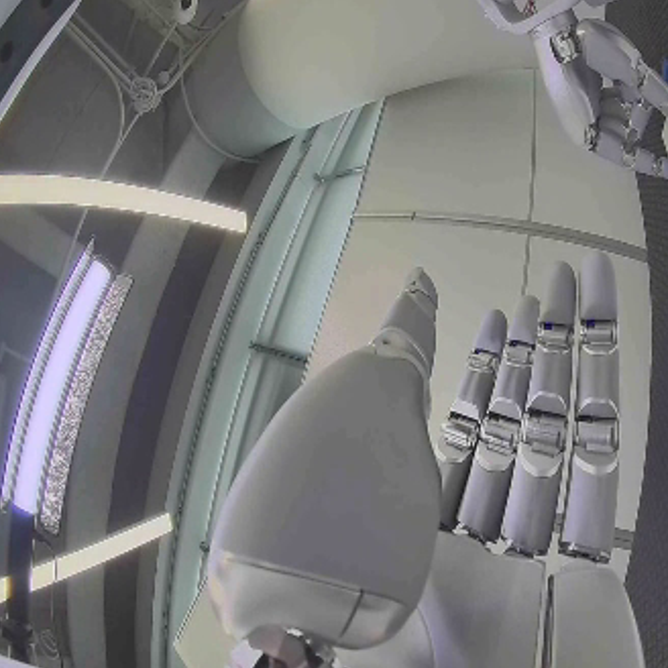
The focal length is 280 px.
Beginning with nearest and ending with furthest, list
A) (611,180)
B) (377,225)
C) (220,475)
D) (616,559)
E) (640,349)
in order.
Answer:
(616,559) < (640,349) < (611,180) < (377,225) < (220,475)

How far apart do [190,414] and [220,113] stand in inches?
59.34

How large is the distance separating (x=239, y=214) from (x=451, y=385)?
1286mm

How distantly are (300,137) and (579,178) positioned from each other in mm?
1914

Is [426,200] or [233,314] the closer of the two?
[426,200]

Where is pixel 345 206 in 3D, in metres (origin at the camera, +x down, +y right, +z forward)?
(-0.756, 0.062, 2.010)

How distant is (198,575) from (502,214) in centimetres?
267.3

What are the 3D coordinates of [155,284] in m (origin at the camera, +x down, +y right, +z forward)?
(-0.279, -1.182, 1.682)

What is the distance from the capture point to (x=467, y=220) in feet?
3.366

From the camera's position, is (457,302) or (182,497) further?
(182,497)

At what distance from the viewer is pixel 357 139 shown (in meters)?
2.202

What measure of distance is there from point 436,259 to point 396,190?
1.394 feet

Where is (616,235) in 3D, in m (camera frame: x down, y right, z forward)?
(-0.332, 0.984, 0.637)

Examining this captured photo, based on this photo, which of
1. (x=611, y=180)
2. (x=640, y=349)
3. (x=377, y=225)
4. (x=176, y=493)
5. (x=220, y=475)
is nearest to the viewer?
(x=640, y=349)

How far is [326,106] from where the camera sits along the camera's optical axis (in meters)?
1.496

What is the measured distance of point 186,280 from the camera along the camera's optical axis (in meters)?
1.803

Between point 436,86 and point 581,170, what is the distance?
3.140 ft

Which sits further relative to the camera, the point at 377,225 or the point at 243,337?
the point at 243,337

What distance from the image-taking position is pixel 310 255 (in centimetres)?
207.9

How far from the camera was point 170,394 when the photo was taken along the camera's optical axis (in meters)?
1.729

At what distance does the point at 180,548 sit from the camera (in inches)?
65.07

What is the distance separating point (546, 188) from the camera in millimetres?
842

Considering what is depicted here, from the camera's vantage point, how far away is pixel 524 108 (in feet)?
3.223
